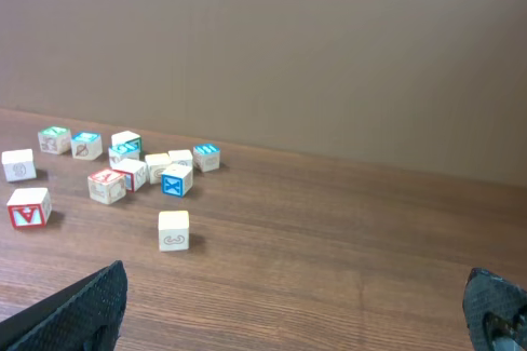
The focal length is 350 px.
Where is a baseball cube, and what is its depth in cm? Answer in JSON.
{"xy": [55, 135], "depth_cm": 51.1}
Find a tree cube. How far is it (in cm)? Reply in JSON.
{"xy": [16, 160], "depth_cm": 43.5}
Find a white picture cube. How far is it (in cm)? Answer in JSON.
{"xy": [173, 219], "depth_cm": 36.7}
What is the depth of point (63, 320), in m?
0.070
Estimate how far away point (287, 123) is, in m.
0.626
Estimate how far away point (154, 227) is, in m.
0.399
